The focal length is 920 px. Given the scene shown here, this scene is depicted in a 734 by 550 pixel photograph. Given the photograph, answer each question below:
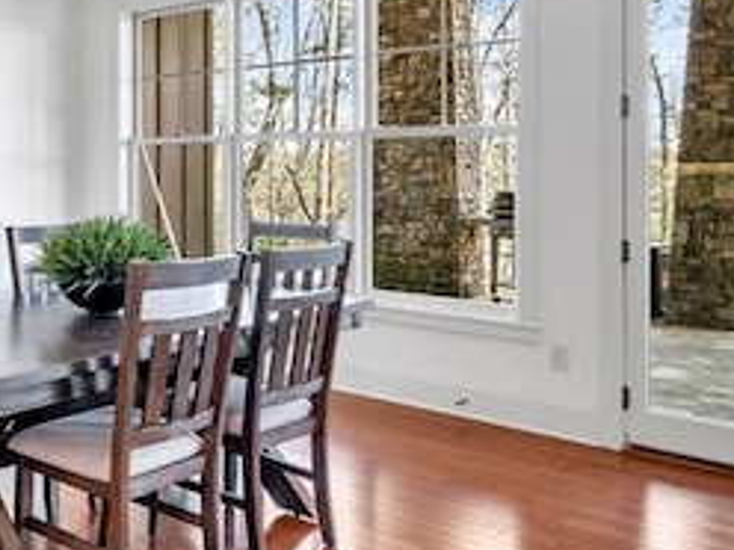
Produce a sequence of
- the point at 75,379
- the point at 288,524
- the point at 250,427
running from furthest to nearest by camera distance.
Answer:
the point at 288,524 → the point at 250,427 → the point at 75,379

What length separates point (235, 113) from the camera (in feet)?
18.6

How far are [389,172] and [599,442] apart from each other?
1685 millimetres

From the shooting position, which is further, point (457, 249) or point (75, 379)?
point (457, 249)

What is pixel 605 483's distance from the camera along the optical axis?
404 centimetres

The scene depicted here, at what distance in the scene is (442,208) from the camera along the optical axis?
501 centimetres

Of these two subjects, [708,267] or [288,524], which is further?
[708,267]

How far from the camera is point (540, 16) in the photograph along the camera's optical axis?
4490mm

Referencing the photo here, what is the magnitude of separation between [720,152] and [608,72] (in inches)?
22.1

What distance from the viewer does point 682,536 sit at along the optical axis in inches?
139

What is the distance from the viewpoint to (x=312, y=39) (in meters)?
5.36

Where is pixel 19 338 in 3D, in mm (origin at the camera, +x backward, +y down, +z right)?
(-2571, 192, -1011)

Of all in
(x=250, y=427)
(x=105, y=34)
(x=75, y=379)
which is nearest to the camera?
(x=75, y=379)

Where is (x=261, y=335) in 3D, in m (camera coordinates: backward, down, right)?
(-2.72, 0.17, -0.32)

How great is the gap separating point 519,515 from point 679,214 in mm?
1535

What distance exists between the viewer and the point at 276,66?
5.53 meters

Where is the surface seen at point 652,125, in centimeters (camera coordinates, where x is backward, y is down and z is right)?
(-431, -67, 120)

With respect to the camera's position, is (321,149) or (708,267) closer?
(708,267)

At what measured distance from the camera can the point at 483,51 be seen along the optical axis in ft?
15.6

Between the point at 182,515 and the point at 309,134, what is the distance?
9.96 ft

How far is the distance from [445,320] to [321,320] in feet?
6.49

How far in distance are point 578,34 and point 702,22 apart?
0.50 m

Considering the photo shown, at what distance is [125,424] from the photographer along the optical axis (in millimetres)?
2315
